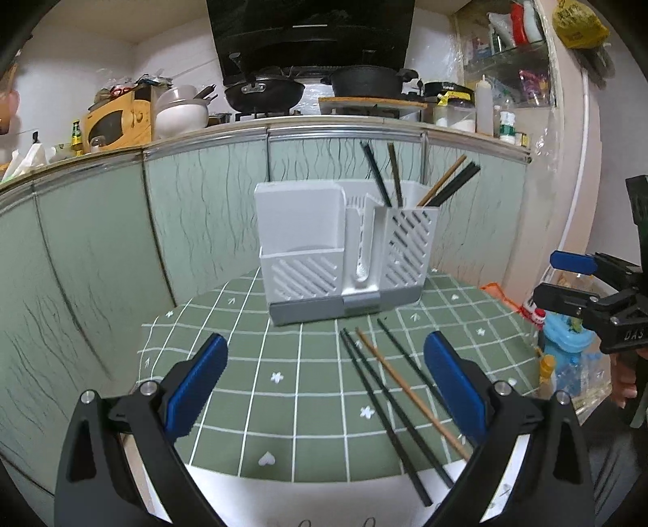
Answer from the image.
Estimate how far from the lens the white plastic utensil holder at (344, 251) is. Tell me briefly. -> It's roughly 31.6 cm from the lens.
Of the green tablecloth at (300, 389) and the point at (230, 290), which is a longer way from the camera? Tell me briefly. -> My answer is the point at (230, 290).
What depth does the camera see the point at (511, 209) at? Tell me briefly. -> The camera is 68.2 cm from the point at (511, 209).
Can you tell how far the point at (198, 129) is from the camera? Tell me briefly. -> Close to 62.7 cm.
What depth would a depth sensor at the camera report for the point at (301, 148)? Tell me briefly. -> Somewhere near 63.2 cm.
